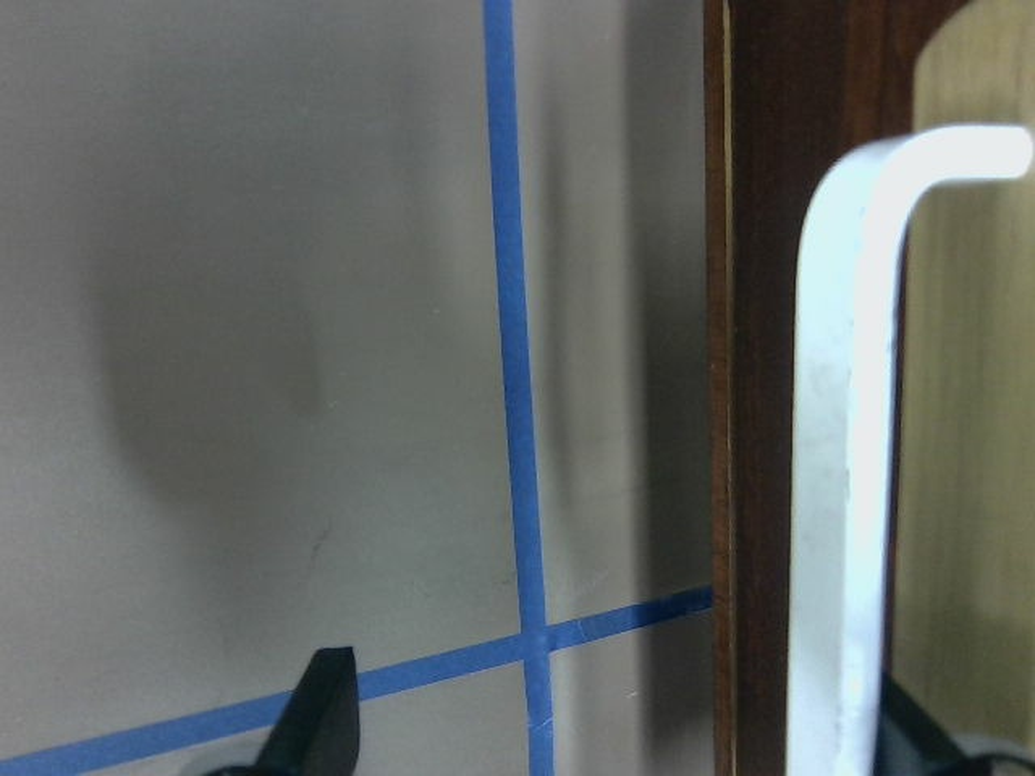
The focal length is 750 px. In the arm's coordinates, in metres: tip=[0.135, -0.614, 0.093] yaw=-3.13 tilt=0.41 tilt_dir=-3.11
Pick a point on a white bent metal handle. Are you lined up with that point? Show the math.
White bent metal handle: at (864, 201)
Spot straight below the gripper: (445, 537)
Error right in the picture: about 0.033 m
Error up in the picture: about 0.091 m
Picture right, in the arm's axes = (cos(yaw), sin(yaw)) = (cos(-3.13), sin(-3.13)) = (-1.000, -0.012)
Picture up, in the arm's axes = (-sin(yaw), cos(yaw)) = (0.012, -1.000)
Move = error right * picture right + error up * picture up = 0.033 * (-1.000, -0.012) + 0.091 * (0.012, -1.000) = (-0.032, -0.091) m
New position = tip + move = (0.135, -0.614) + (-0.032, -0.091) = (0.103, -0.705) m
Length of the move = sqrt((-0.032)^2 + (-0.091)^2) = 0.096 m
Lined up (within 0.02 m)? 0.096 >= 0.02, so no
